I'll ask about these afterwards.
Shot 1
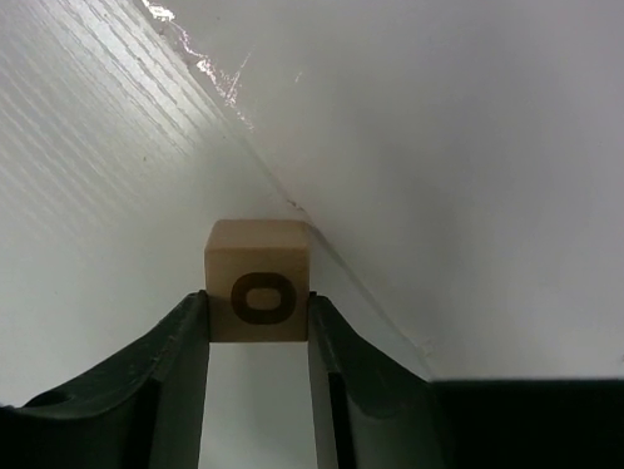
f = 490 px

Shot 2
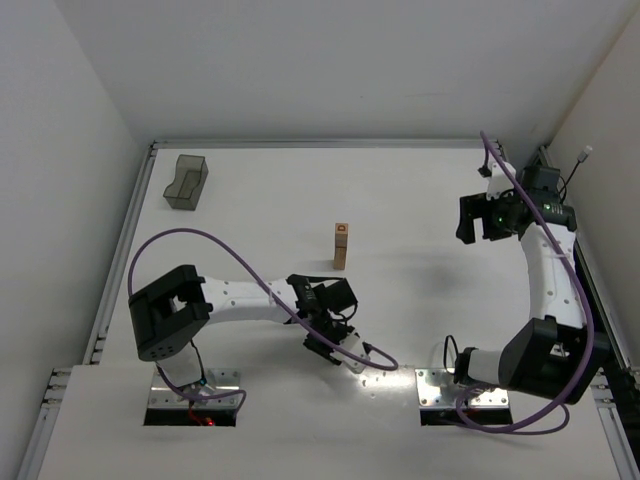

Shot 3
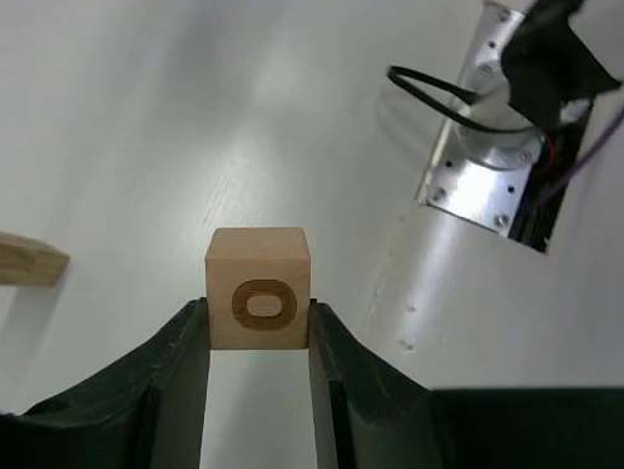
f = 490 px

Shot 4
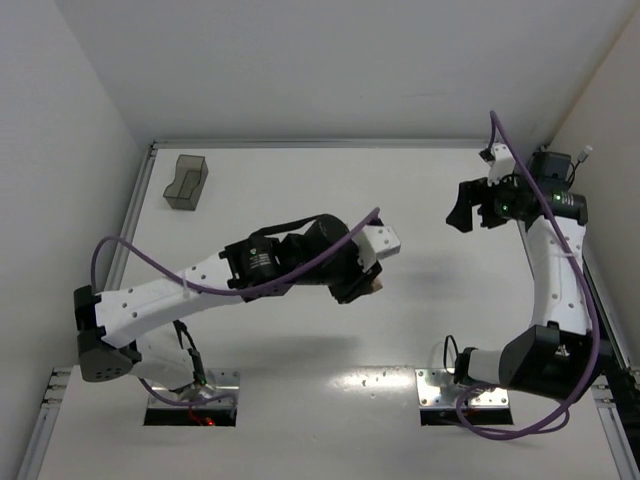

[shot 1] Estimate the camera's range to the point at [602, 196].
About 16.2 cm.
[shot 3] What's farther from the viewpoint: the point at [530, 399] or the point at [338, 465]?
The point at [338, 465].
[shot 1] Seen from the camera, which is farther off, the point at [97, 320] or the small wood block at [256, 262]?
The point at [97, 320].
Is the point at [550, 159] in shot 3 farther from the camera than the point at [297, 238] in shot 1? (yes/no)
Yes.
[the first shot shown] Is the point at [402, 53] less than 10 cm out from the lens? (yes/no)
No.
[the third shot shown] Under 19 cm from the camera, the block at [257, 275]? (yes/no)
Yes.
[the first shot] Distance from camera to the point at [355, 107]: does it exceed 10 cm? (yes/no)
Yes.
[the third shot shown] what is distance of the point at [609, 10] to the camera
About 26.7 cm.
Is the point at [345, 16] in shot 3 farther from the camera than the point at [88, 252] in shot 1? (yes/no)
Yes.
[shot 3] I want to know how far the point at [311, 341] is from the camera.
About 14.1 cm.
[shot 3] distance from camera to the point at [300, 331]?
About 14.6 cm.
